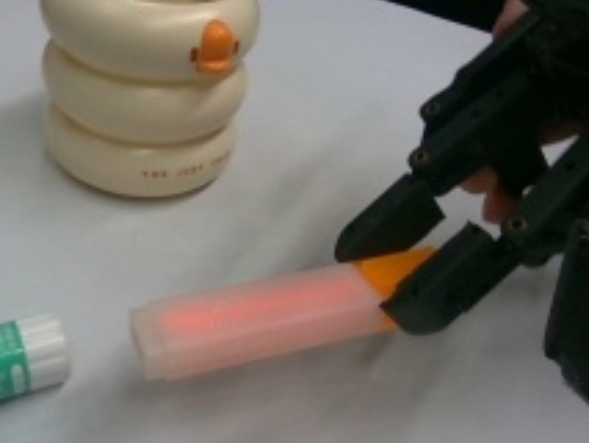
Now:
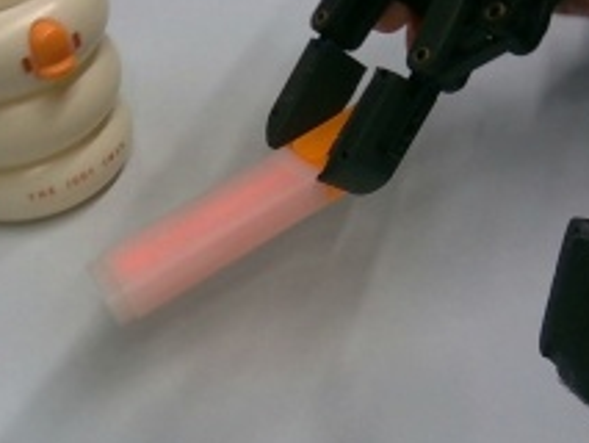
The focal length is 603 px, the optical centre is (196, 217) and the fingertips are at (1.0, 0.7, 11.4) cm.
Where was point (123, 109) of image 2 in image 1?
[232, 129]
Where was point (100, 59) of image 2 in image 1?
[236, 75]
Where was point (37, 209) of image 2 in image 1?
[141, 187]
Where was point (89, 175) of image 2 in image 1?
[198, 171]
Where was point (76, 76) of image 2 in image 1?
[220, 79]
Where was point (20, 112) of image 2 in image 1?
[153, 95]
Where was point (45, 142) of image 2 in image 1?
[165, 128]
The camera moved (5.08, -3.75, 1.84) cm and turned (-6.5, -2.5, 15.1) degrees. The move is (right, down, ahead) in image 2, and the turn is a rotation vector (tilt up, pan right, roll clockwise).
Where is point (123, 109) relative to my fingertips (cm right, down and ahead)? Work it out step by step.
Same point in image 1: (232, 129)
Lens distortion: small
Without the rotation = (232, 129) rotated by (6.5, 2.5, -15.1) degrees = (225, 48)
Shift in x = 225 - 123 = 102 px
Pixels from centre = 225 - 196 = 29 px
Depth = (focal length · move right - pixels from centre · move ahead) / shift = (603 · 5.08 - 29 · 1.84) / 102 = (3063.24 - 53.36) / 102 = 3009.88 / 102 = 29.5 cm
Right of the camera = (x - centre x) · depth / focal length = (123 - 196) · 29.5 / 603 = -3.6 cm
Down from the camera = (y - centre y) · depth / focal length = (109 - 217) · 29.5 / 603 = -5.3 cm
From the fingertips = (right, down, depth) - fingertips = (-3.6, -5.3, 29.5) - (1.0, 0.7, 11.4) = (-4.6, -6.0, 18.1) cm
Between the fingers? no
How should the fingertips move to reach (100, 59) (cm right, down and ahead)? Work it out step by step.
Same point in image 1: (236, 75)
Lens distortion: small
Without the rotation = (236, 75) rotated by (6.5, 2.5, -15.1) degrees = (215, -9)
Shift in x = 215 - 100 = 115 px
Pixels from centre = 215 - 196 = 19 px
Depth = (focal length · move right - pixels from centre · move ahead) / shift = (603 · 5.08 - 19 · 1.84) / 115 = (3063.24 - 34.96) / 115 = 3028.28 / 115 = 26.3 cm
Right of the camera = (x - centre x) · depth / focal length = (100 - 196) · 26.3 / 603 = -4.2 cm
Down from the camera = (y - centre y) · depth / focal length = (59 - 217) · 26.3 / 603 = -6.9 cm
From the fingertips = (right, down, depth) - fingertips = (-4.2, -6.9, 26.3) - (1.0, 0.7, 11.4) = (-5.2, -7.6, 14.9) cm
Between the fingers? no
